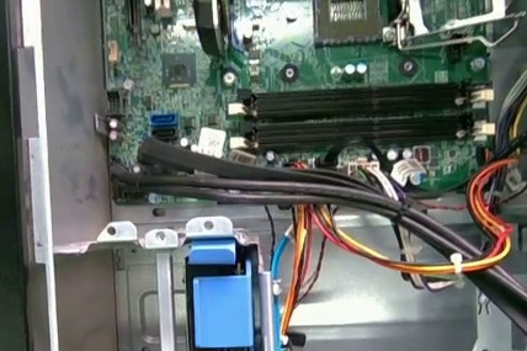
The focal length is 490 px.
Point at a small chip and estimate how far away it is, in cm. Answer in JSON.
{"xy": [177, 65], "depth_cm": 31.8}
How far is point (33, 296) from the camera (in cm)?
17.4
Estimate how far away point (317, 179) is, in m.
0.25
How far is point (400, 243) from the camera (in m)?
0.27
